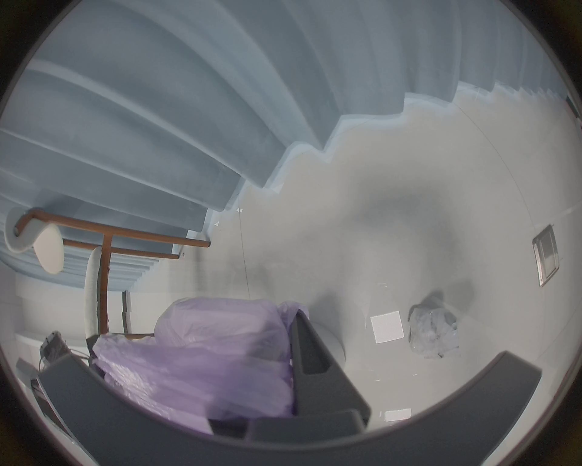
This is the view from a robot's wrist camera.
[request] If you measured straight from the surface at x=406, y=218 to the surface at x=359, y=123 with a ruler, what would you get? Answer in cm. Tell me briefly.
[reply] The estimated distance from the surface at x=359, y=123 to the surface at x=406, y=218 is 30.2 cm.
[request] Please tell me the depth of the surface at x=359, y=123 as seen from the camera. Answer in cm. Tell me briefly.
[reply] The range from the camera to the surface at x=359, y=123 is 37.4 cm.
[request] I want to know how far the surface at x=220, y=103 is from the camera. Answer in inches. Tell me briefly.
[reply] The surface at x=220, y=103 is at a depth of 10.2 in.
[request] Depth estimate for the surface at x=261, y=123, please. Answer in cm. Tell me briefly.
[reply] In this image, the depth of the surface at x=261, y=123 is roughly 35.1 cm.
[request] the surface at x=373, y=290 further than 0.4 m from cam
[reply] no
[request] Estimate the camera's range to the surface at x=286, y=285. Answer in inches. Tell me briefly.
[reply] The distance from the camera to the surface at x=286, y=285 is 15.9 in.
